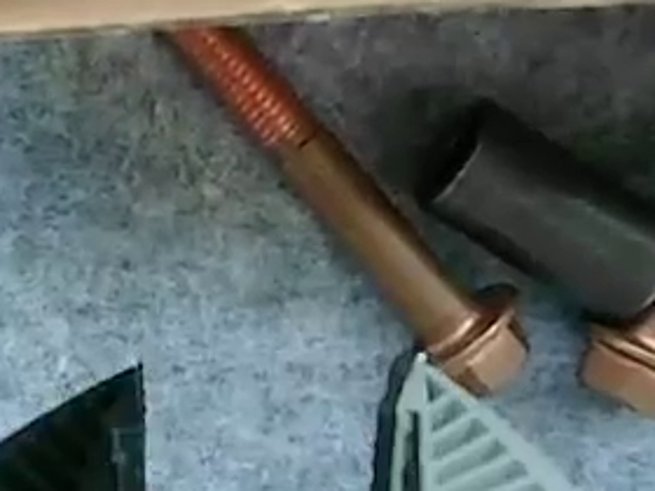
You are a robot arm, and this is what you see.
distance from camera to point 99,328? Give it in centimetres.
About 15.8cm from the camera.

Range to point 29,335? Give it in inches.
I'd estimate 6.2in.

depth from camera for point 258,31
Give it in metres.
0.145m.

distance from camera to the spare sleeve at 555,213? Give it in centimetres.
Its depth is about 14.6cm.

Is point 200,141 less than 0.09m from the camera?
no

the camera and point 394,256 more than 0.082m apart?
yes

